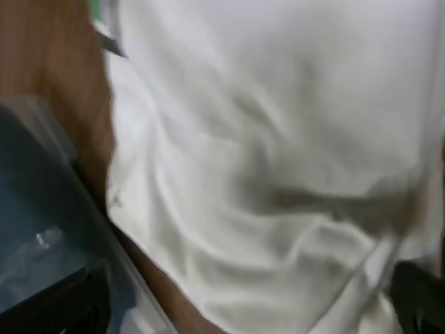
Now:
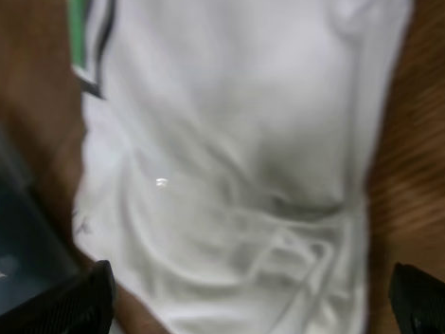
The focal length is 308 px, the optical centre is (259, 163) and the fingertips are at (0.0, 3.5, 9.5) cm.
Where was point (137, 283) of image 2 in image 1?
[168, 261]
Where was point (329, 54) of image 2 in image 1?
out of view
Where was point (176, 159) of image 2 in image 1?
[205, 119]
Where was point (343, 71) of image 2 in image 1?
out of view
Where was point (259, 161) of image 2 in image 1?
[302, 114]
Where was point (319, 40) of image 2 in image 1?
out of view
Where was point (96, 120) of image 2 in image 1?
[120, 83]
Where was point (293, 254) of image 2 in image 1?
[344, 235]
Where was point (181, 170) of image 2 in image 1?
[209, 132]
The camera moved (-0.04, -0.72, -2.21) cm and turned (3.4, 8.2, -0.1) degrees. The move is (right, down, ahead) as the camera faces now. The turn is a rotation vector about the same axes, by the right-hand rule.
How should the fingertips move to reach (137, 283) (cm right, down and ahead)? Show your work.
Same point in image 1: (168, 261)
Lens distortion: small
With the camera's turn undone = (168, 261) rotated by (-3.4, -8.2, 0.1) degrees = (115, 288)
Shift in x = 115 - 137 = -22 px
Pixels from centre = 115 - 259 = -144 px
Depth = (focal length * move right - pixels from centre * move ahead) / shift = (308 * (-0.04) - (-144) * (-2.21)) / (-22) = (-12.32 - 318.24) / (-22) = -330.56 / (-22) = 15.0 cm
Right of the camera = (x - centre x) * depth / focal length = (137 - 259) * 15.0 / 308 = -5.9 cm
Down from the camera = (y - centre y) * depth / focal length = (283 - 163) * 15.0 / 308 = 5.8 cm
From the fingertips = (right, down, depth) - fingertips = (-5.9, 5.8, 15.0) - (0.0, 3.5, 9.5) = (-5.9, 2.3, 5.5) cm
Would closing now pinch that exact spot? no
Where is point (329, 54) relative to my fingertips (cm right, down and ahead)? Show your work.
Same point in image 1: out of view, so can't triangulate
Depth by eye ≈ 8.8 cm
Right of the camera = (x - centre x) * depth / focal length = (329 - 259) * 8.8 / 308 = 2.0 cm
Down from the camera = (y - centre y) * depth / focal length = (54 - 163) * 8.8 / 308 = -3.1 cm
From the fingertips = (right, down, depth) - fingertips = (2.0, -3.1, 8.8) - (0.0, 3.5, 9.5) = (2.0, -6.6, -0.7) cm
Would closing now pinch that exact spot? no
